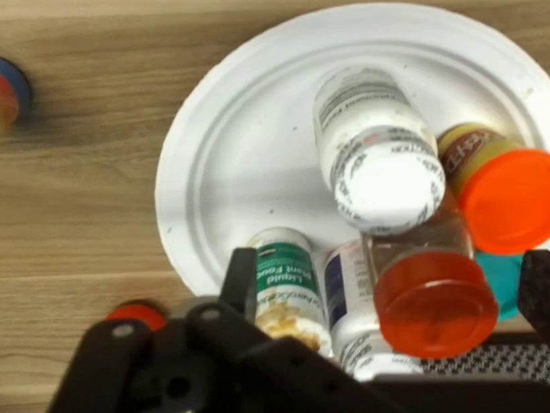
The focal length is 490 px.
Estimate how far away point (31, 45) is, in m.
0.23
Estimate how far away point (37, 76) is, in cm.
23.7
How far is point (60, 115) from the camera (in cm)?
24.8
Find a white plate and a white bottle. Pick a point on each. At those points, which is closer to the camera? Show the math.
White plate: pixel (239, 185), depth ≈ 26.8 cm
White bottle: pixel (383, 173), depth ≈ 17.0 cm
Depths: 17.0 < 26.8
Closer to the camera: white bottle
